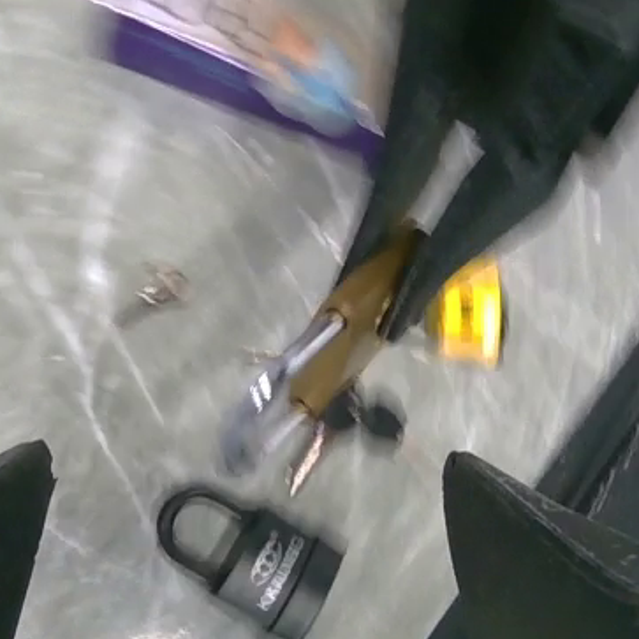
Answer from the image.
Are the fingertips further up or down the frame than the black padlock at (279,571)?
Up.
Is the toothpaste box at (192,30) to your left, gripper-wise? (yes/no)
Yes.
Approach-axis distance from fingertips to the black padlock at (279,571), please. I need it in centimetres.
5.9
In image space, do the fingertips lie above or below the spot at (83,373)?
Below.
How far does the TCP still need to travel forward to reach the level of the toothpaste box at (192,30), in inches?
10.9
